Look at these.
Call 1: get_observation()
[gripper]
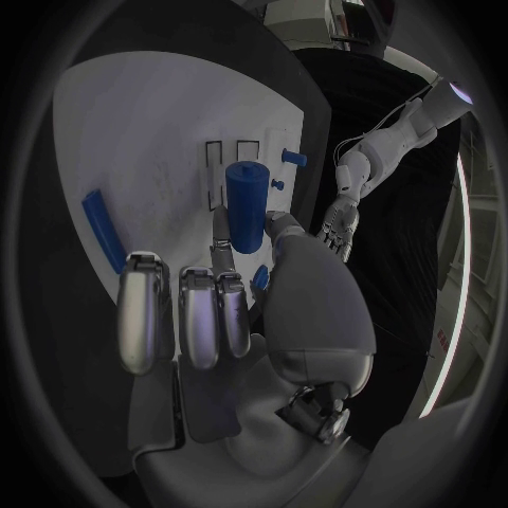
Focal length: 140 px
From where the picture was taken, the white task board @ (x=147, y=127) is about 7 cm away.
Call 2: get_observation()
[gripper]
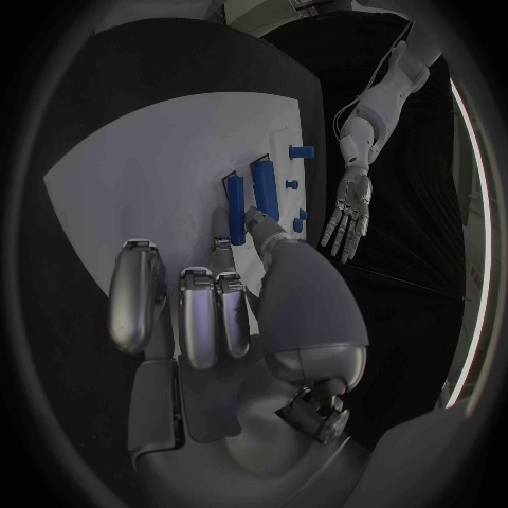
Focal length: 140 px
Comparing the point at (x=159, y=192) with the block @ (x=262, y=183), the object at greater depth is the block @ (x=262, y=183).
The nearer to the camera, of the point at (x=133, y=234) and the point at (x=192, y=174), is the point at (x=133, y=234).
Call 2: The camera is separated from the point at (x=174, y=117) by 9 cm.
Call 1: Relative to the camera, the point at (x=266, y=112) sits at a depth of 17 cm.
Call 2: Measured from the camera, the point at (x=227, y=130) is 13 cm away.
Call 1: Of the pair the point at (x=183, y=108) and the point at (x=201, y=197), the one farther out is the point at (x=201, y=197).
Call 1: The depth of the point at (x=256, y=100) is 15 cm.
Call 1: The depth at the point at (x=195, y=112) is 10 cm.
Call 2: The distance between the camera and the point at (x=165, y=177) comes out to 9 cm.
